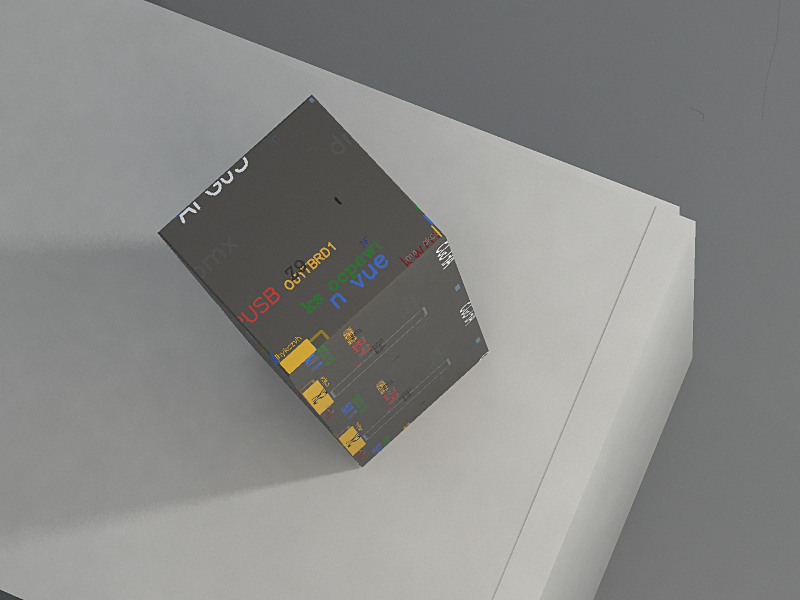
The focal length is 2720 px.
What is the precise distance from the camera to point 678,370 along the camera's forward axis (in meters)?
1.371

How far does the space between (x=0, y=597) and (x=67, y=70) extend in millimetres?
385

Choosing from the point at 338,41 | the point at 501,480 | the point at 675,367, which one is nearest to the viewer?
the point at 501,480

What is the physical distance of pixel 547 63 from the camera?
1.477 metres

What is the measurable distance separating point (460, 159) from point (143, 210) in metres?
0.136

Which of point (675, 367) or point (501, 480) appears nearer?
point (501, 480)

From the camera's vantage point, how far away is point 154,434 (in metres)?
1.134

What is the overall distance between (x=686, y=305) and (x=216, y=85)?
0.819 ft

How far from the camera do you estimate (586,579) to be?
51.73 inches

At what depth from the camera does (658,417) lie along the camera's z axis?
4.471 ft

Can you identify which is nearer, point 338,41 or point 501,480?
point 501,480

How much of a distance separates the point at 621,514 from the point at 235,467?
0.308 metres

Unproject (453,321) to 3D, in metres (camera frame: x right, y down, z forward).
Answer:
(0.020, 0.008, 1.030)

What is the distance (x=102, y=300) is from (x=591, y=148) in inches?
15.72

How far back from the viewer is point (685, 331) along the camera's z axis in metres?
1.314

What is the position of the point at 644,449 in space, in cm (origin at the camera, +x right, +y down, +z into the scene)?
(12.2, 7.4, 135.4)

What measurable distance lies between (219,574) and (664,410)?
343 millimetres

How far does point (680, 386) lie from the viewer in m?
1.432

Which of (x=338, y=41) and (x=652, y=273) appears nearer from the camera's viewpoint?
(x=652, y=273)

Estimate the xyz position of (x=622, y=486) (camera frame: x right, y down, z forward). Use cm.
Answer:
(10.7, 9.0, 130.7)

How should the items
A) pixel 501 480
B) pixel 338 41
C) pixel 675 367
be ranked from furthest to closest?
pixel 338 41, pixel 675 367, pixel 501 480

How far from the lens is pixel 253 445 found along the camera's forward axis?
1.129m

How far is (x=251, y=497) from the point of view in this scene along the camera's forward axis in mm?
1124
